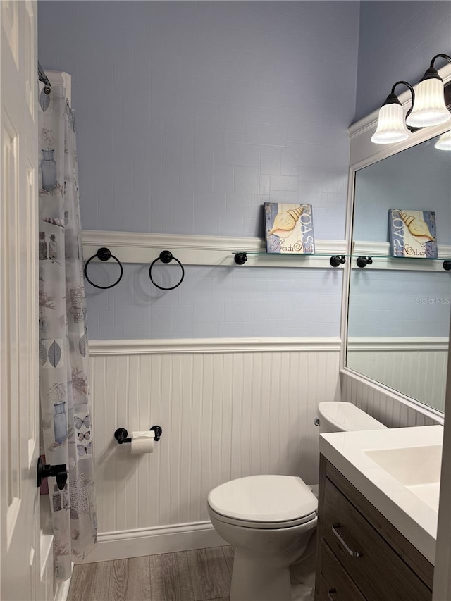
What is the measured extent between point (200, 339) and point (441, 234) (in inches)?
47.3

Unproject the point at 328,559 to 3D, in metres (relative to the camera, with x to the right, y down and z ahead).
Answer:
(0.34, 0.86, 1.46)

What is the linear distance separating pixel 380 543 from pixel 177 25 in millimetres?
2285

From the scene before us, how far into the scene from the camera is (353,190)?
238cm

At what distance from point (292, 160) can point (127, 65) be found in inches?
36.7

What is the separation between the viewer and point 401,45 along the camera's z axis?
200 cm

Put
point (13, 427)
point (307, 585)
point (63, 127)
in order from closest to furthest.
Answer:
point (13, 427)
point (63, 127)
point (307, 585)

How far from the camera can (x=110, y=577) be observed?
2084mm

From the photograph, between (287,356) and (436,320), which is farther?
(287,356)

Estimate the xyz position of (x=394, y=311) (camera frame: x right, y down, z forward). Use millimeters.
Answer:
(784, 52, 2045)

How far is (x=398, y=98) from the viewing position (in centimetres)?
192

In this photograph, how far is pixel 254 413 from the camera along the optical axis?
93.5 inches

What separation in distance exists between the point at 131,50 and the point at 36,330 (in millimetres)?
1657

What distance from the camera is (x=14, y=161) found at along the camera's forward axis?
0.73 m

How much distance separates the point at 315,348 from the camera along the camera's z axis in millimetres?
2422

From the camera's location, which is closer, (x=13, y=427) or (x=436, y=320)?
(x=13, y=427)

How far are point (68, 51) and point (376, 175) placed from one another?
5.13 ft

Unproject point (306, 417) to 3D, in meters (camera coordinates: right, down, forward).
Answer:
(0.44, 0.64, 2.44)

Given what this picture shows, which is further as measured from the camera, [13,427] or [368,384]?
[368,384]

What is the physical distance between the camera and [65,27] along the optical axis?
2.02 meters

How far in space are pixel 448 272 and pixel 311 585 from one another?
1528mm

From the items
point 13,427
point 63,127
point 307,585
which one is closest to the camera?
point 13,427

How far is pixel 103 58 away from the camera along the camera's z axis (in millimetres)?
2070
